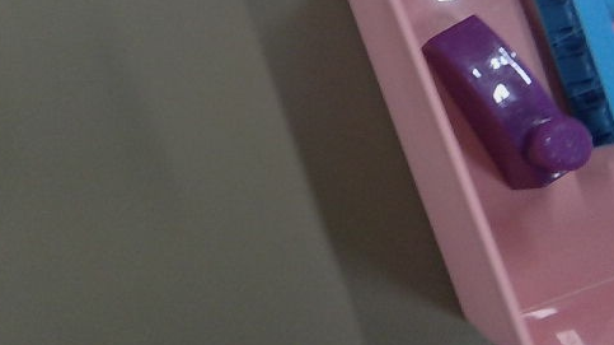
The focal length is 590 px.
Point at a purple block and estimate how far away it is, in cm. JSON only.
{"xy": [537, 143], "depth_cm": 28.2}
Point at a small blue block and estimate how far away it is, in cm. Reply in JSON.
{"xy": [579, 5], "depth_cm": 31.6}
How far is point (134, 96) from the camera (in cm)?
32.8
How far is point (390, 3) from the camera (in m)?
0.240
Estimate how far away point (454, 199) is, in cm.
24.7
